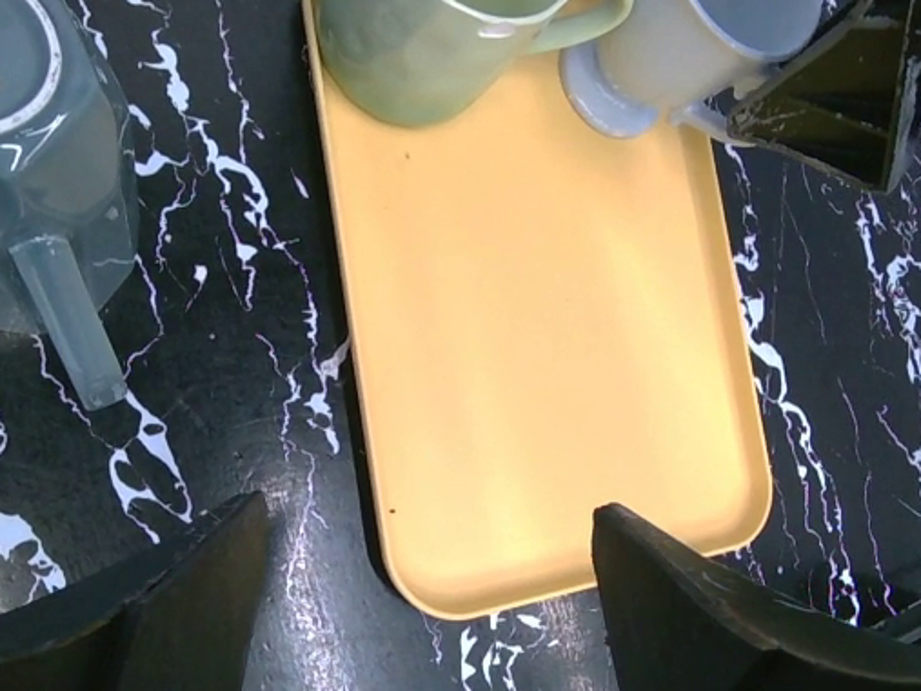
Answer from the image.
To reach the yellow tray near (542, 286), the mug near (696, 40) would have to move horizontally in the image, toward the left.
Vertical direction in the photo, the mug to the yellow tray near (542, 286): down.
